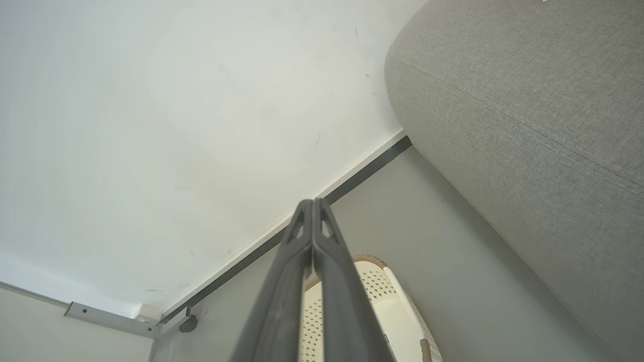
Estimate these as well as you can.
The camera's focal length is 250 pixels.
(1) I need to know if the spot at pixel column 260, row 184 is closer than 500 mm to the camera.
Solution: No
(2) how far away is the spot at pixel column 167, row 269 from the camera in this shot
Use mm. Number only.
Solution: 810
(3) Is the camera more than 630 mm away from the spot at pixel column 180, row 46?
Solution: No
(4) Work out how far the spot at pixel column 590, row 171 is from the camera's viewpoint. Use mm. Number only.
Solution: 157
